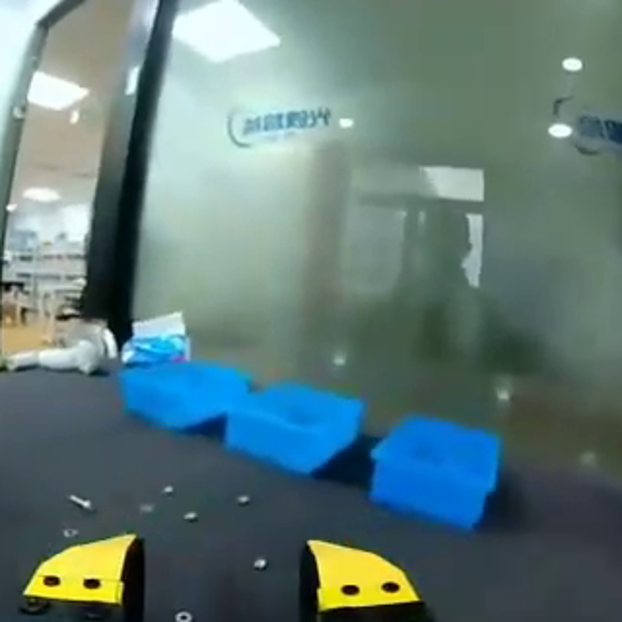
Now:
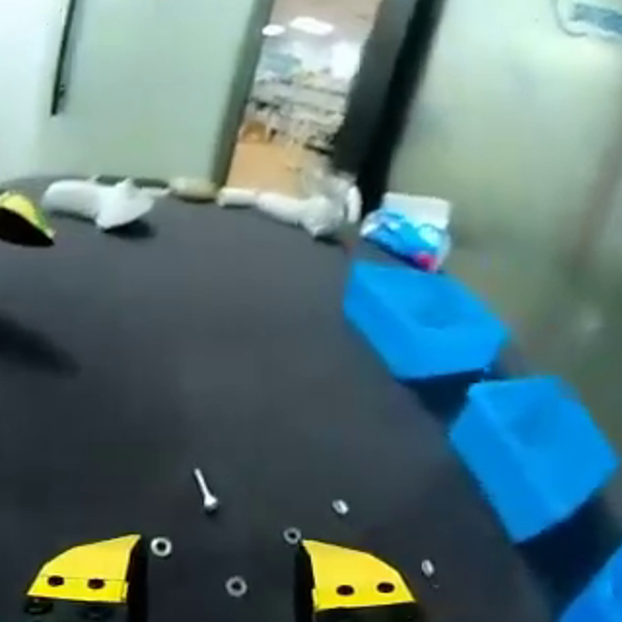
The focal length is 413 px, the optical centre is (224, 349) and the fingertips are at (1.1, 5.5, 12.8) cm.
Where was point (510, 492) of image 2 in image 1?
[286, 446]
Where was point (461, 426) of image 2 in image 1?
[235, 431]
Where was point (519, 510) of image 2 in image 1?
[300, 452]
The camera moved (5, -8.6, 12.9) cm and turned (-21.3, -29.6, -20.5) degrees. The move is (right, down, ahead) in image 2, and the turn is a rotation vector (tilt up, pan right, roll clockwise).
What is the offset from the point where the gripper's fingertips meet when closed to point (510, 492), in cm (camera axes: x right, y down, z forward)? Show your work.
In image 1: (286, 446)
Lens distortion: too large to triangulate
Depth ≈ 22.6 cm
Right of the camera ≈ 20.0 cm
Down from the camera ≈ 10.1 cm
From the fingertips = (right, down, depth) - fingertips = (20.0, 10.1, 22.6) - (1.1, 5.5, 12.8) = (18.9, 4.6, 9.8) cm
Would closing now pinch that exact spot? no
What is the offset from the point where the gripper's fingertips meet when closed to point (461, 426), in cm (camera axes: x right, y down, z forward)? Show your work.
In image 1: (235, 431)
Lens distortion: too large to triangulate
Depth ≈ 27.7 cm
Right of the camera ≈ 18.2 cm
Down from the camera ≈ 6.0 cm
From the fingertips = (right, down, depth) - fingertips = (18.2, 6.0, 27.7) - (1.1, 5.5, 12.8) = (17.1, 0.5, 14.9) cm
Would closing now pinch that exact spot? no
